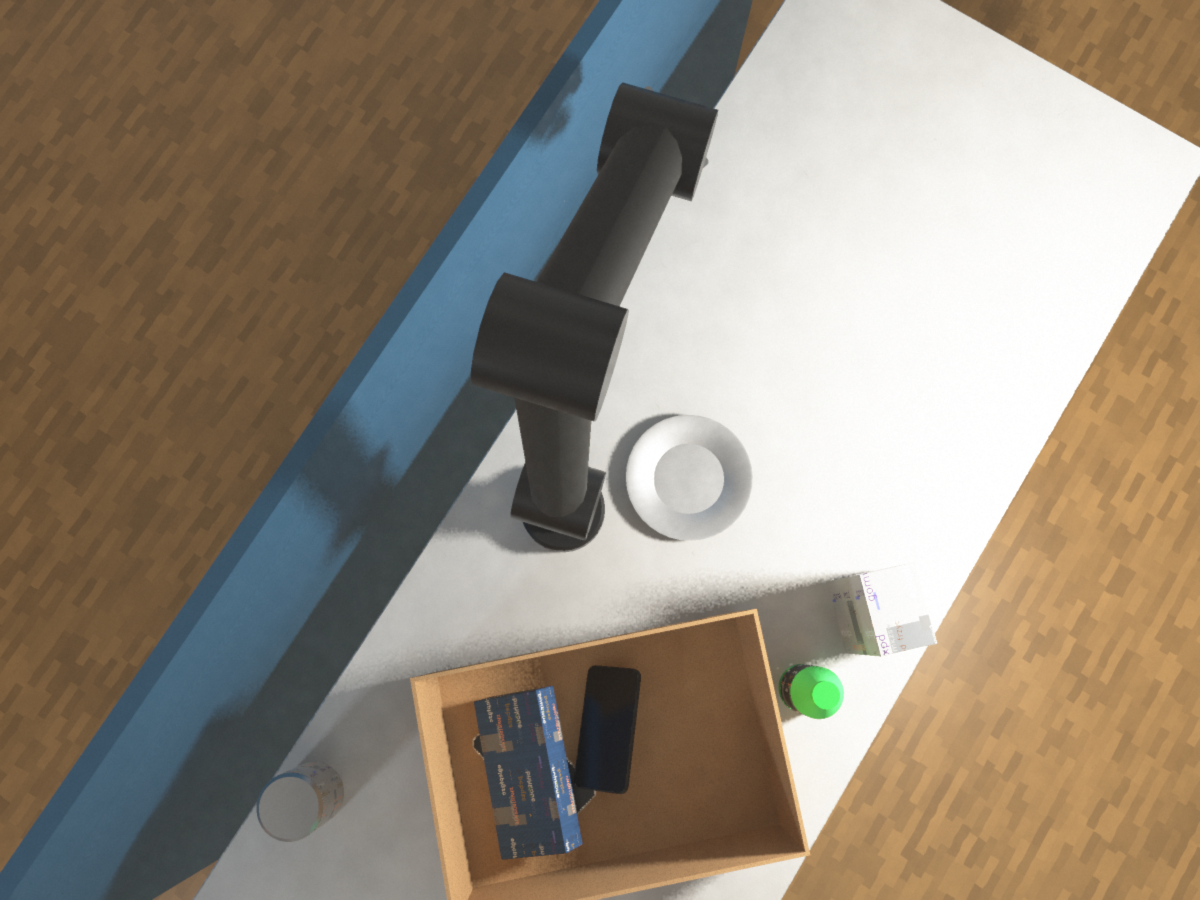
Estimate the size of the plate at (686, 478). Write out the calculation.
True size: about 15.7 cm
Endpoints: (626, 478), (752, 478)
Size in the image = 752 - 626 = 126 px
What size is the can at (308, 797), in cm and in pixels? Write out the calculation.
True size: about 10.8 cm
Endpoints: (259, 822), (341, 781)
Size in the image = sqrt((341 - 259)^2 + (822 - 781)^2) = 92 px
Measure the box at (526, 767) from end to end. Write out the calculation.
True size: about 18.3 cm
Endpoints: (514, 693), (542, 855)
Size in the image = sqrt((542 - 514)^2 + (855 - 693)^2) = 164 px
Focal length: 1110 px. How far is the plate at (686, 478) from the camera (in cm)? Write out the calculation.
Distance from the camera = focal length * true size / size in the image = 1110 * 15.7 / 126 = 138.3 cm
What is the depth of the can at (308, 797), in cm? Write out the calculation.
Distance from the camera = focal length * true size / size in the image = 1110 * 10.8 / 92 = 130.3 cm
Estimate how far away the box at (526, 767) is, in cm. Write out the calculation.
Distance from the camera = focal length * true size / size in the image = 1110 * 18.3 / 164 = 123.9 cm
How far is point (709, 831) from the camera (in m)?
1.326
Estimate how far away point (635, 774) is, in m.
1.336
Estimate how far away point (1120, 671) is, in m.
2.007
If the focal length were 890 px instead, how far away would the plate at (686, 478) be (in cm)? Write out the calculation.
Distance from the camera = focal length * true size / size in the image = 890 * 15.7 / 126 = 110.9 cm
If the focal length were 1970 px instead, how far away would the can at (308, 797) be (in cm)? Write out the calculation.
Distance from the camera = focal length * true size / size in the image = 1970 * 10.8 / 92 = 231.3 cm
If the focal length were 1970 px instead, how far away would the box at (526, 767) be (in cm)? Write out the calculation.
Distance from the camera = focal length * true size / size in the image = 1970 * 18.3 / 164 = 219.8 cm
